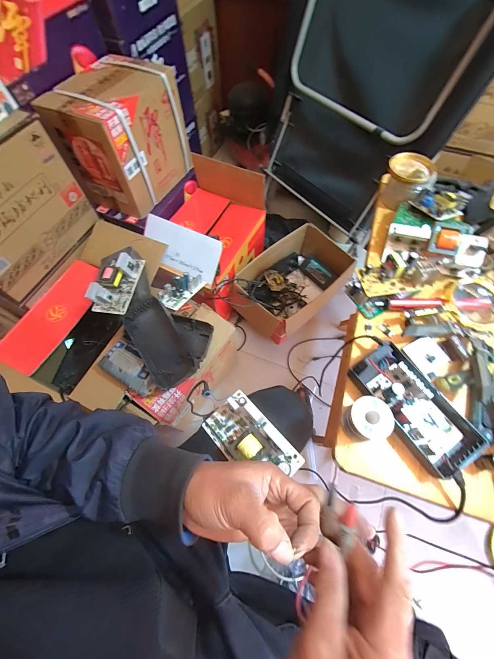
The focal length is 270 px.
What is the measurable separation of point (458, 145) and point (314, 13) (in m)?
0.688

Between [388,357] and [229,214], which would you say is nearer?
[388,357]

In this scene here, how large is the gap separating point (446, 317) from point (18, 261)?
982 millimetres

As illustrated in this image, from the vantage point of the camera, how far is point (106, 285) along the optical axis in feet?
2.338

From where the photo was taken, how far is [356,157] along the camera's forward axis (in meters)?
0.884

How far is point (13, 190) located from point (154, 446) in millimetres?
733

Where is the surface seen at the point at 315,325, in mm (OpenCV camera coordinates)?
(272, -17, 1098)

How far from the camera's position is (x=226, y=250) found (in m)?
0.902

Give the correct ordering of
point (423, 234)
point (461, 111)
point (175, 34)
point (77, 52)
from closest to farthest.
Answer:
point (423, 234)
point (461, 111)
point (77, 52)
point (175, 34)

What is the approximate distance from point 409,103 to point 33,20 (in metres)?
0.929

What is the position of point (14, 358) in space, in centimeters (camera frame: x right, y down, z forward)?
(-64.3, 8.1, 76.1)

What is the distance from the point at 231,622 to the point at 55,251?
3.071 feet

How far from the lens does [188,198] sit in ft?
3.298

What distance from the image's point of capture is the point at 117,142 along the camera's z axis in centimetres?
69.2

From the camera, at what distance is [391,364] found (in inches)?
16.94

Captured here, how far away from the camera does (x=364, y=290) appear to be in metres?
0.467

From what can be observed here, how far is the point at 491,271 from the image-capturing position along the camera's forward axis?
50.9 centimetres

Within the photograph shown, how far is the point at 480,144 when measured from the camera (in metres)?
1.017

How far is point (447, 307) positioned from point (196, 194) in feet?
2.894

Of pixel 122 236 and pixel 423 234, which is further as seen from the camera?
pixel 122 236

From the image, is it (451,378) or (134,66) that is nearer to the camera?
(451,378)

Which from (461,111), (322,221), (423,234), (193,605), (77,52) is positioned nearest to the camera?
(193,605)

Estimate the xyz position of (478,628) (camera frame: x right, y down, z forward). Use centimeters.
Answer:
(58.6, 75.8, 69.7)
